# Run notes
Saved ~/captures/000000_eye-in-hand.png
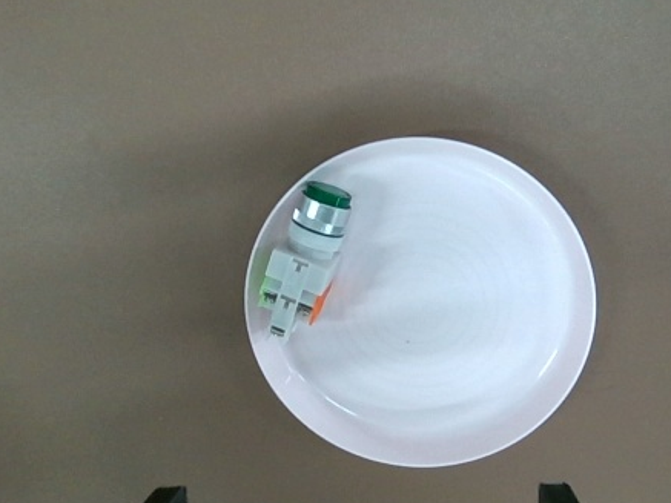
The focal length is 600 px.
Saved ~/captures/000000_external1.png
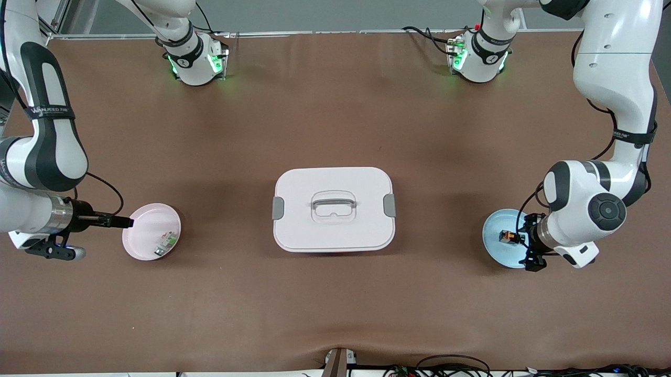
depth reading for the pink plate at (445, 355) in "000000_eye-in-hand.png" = 335 mm
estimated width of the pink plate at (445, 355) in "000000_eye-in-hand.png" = 184 mm
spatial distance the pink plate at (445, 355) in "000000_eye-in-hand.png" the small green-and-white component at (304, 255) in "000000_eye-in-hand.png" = 100 mm
